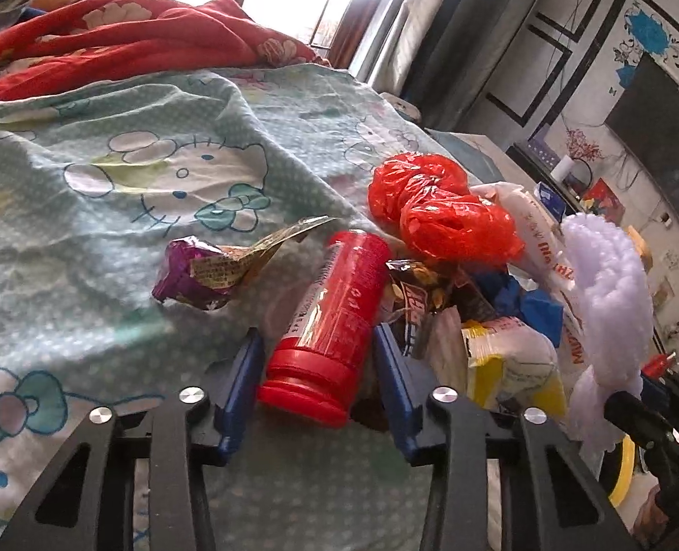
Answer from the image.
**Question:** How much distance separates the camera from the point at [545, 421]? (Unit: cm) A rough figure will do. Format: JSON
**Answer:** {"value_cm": 6}

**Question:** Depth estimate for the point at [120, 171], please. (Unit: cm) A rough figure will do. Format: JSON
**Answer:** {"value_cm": 15}

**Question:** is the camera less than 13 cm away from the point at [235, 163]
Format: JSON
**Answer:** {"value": false}

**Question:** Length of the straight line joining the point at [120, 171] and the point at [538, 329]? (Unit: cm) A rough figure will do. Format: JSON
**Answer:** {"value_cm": 27}

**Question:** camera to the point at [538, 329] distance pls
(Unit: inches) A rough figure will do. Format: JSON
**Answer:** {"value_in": 6}

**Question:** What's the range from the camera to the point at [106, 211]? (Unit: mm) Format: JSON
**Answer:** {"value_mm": 130}

